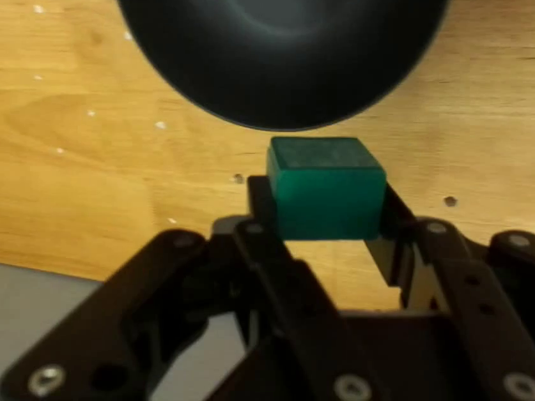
Measure the width of the green block at (x=327, y=204) from the image. Answer in mm. Just the number. 35
Tell me how far into the scene the green block at (x=327, y=204) sits, measured from the camera. Answer in mm. Just the number. 142
